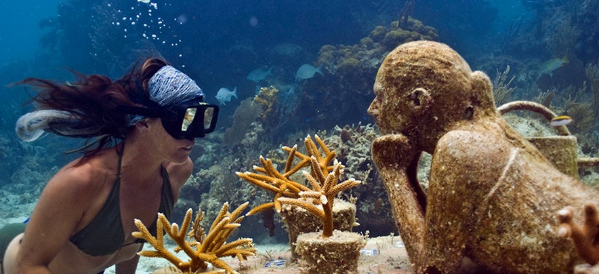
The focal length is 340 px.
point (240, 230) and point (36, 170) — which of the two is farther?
point (36, 170)

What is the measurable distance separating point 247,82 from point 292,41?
441 cm

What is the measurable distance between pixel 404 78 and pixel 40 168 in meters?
18.4

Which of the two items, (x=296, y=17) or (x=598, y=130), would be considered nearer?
(x=598, y=130)

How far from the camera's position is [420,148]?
256cm

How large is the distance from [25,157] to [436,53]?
1970cm

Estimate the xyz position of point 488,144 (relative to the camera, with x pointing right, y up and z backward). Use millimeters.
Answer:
(1196, -49, -2146)

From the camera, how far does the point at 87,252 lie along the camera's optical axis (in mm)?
2480

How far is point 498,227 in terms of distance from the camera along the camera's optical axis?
205 centimetres

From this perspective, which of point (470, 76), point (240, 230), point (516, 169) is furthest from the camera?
point (240, 230)

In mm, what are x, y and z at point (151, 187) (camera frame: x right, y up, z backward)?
(-1225, -418, -2809)

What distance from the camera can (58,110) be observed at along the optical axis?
7.60 ft

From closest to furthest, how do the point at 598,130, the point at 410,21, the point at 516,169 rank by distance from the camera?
1. the point at 516,169
2. the point at 598,130
3. the point at 410,21

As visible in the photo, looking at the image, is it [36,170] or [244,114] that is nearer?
[244,114]

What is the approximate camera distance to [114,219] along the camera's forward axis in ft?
7.97

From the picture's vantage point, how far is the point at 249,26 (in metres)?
20.4

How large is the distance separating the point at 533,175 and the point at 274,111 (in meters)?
10.2

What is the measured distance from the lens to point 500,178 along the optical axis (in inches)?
81.5

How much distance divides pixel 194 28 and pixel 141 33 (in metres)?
2.96

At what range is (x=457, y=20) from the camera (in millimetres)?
24196

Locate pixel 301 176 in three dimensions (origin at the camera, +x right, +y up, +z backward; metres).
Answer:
(0.03, -0.76, -6.47)

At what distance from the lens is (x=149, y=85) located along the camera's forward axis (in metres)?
2.39

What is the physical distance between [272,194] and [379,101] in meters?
5.08
